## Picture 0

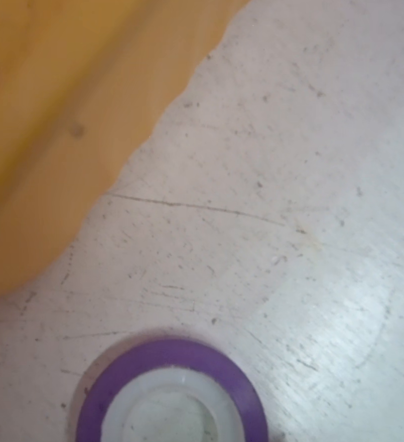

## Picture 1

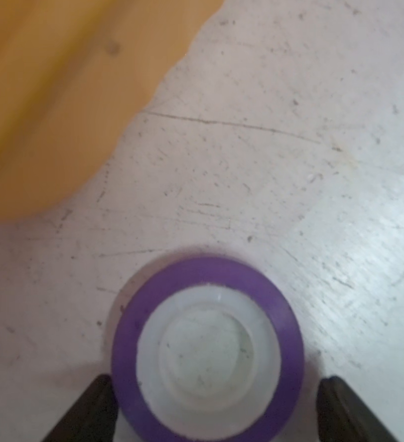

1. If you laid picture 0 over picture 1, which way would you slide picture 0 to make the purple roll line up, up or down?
up
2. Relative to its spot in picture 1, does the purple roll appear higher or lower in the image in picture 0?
lower
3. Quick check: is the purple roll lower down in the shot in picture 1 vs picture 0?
no
